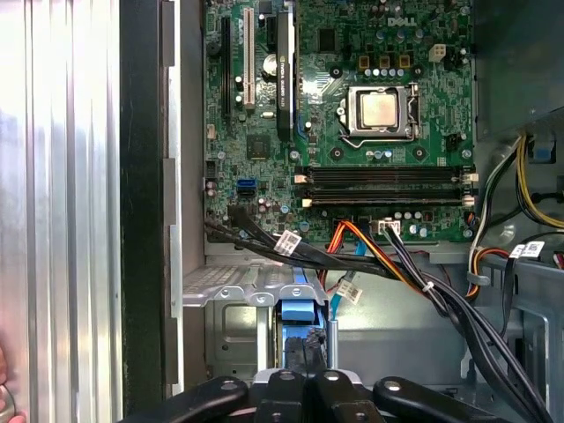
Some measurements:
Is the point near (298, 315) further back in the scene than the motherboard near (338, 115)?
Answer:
No
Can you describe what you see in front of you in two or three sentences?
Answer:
I'm looking down into an open computer case with a green circuit board at the top, holding a square processor and long black memory slots. Bundles of black, orange and yellow cables run through the case, and there is a metal bracket with blue parts below the board. My black gripper is at the bottom edge, and shiny ridged metal and part of someone's hand are on the left.
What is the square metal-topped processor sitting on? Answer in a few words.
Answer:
The green motherboard
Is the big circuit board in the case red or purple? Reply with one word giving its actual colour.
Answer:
Green
